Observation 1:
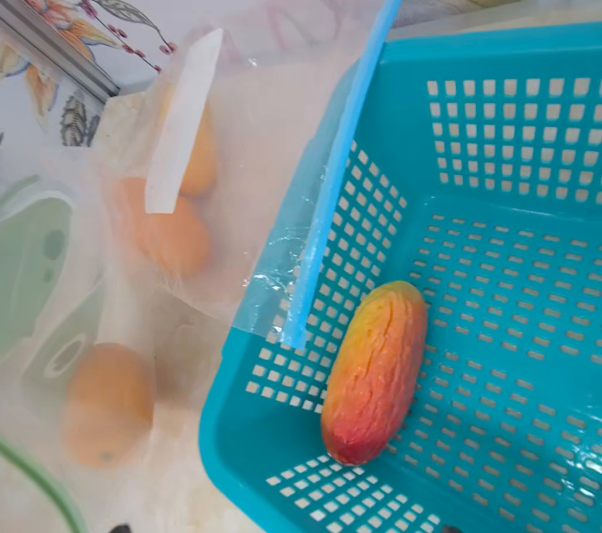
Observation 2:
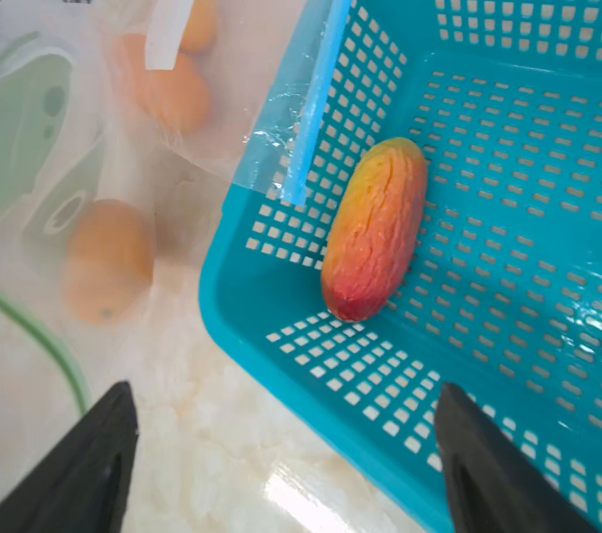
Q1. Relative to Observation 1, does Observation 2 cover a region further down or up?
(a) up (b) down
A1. b

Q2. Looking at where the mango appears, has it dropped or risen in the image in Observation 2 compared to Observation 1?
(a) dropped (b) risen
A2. b

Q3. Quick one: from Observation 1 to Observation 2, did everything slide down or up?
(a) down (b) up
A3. b

